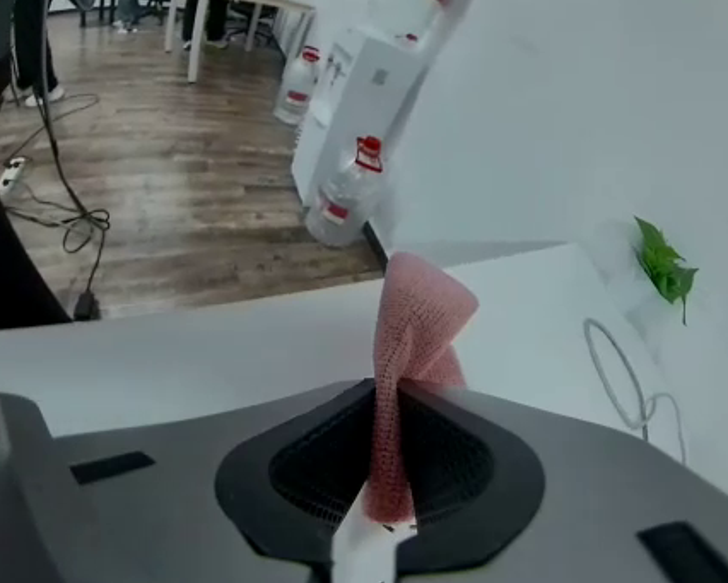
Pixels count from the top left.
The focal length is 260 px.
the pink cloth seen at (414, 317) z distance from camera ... 11.7 cm
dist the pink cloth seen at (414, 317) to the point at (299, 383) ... 8.1 cm
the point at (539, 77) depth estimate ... 46.2 cm
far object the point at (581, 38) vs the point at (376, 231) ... the point at (376, 231)
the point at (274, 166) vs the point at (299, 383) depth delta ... 117.7 cm
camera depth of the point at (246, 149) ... 131.7 cm
